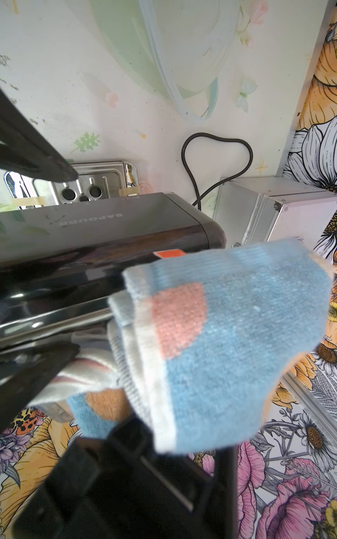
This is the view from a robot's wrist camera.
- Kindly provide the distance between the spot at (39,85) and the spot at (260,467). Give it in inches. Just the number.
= 36.0
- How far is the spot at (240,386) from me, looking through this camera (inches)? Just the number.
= 3.1
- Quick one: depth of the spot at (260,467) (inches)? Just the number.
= 20.3
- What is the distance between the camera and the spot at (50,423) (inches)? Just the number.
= 23.3
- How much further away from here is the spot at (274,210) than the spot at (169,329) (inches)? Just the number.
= 9.8
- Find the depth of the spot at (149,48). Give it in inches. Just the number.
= 10.0
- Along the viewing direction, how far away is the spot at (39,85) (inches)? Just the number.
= 9.3
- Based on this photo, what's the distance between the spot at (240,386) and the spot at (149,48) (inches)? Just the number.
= 15.3
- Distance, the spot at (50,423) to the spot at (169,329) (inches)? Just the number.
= 31.1
